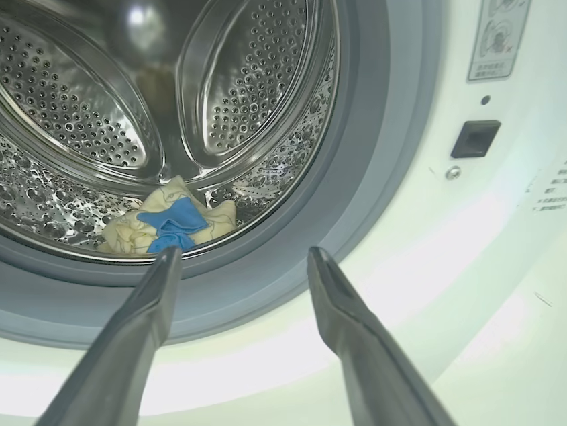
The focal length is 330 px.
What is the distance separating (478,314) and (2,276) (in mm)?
370

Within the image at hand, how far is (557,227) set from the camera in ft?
0.764

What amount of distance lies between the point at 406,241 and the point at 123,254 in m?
0.235

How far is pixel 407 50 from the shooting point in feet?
0.496

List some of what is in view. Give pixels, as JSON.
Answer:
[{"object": "drum", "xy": [49, 107]}]

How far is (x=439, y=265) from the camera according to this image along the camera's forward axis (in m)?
0.253

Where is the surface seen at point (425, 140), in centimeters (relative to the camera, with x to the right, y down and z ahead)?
(7.7, -4.0, 19.0)

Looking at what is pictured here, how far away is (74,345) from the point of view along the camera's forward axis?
0.242 meters

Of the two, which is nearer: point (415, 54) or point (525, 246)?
point (415, 54)

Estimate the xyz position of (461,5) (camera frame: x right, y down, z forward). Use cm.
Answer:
(7.6, -8.9, 14.6)

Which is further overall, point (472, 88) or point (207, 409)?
point (207, 409)

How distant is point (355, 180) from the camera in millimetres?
211

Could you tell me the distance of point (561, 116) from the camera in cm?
18.5

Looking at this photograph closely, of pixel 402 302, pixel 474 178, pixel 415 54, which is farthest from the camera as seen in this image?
pixel 402 302

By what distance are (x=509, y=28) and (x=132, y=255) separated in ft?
0.983

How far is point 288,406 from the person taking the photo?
0.346m

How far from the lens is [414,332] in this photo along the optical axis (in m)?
0.289

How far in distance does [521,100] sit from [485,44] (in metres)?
0.043
